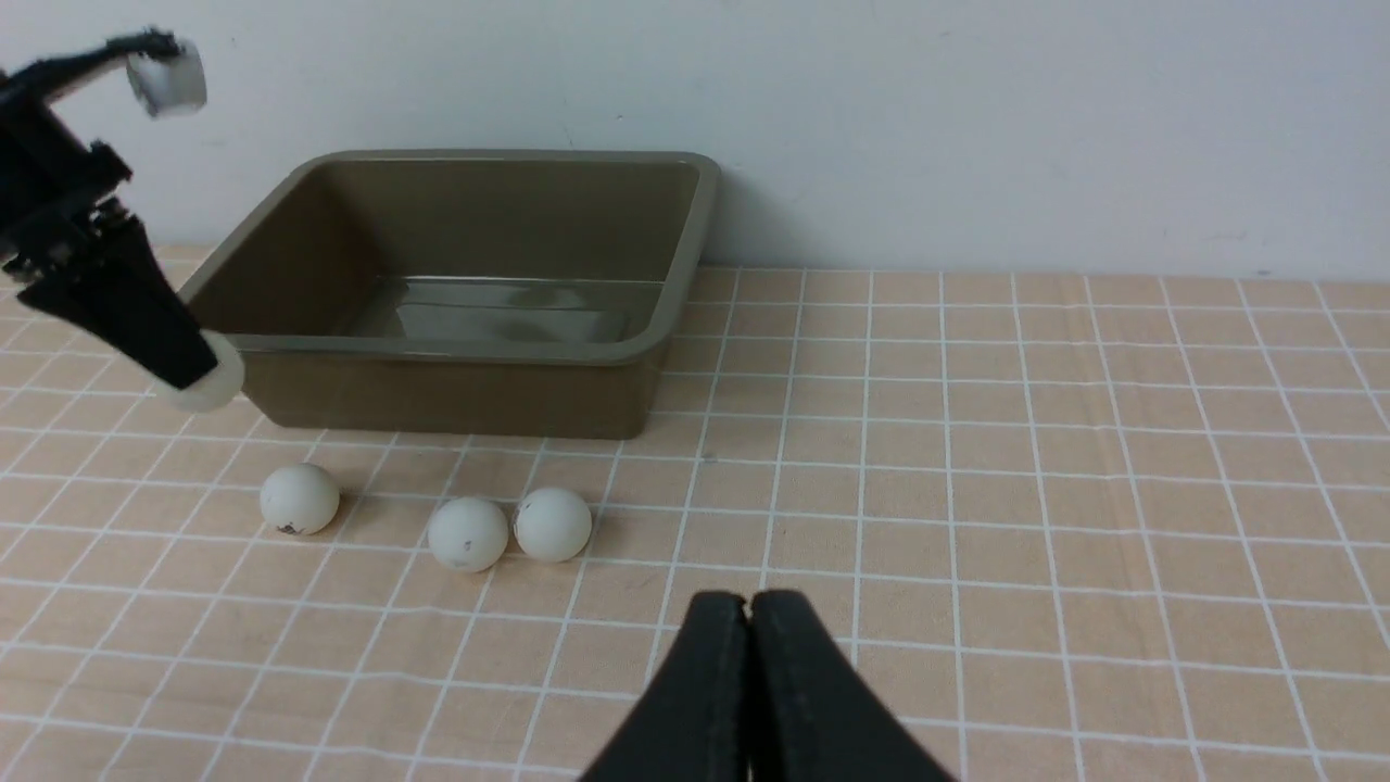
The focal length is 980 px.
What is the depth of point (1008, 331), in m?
0.636
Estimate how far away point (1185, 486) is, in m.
0.520
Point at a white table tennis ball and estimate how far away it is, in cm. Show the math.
Location: (552, 512)
Opposite edges: (515, 525), (591, 525)
Span in pixels = 591 - 515 = 76 px
Real span ≈ 3.9 cm
Depth = focal length × real span / span in pixels = 980 × 3.9 / 76 = 50.3 cm
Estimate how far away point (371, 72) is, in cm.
67.9
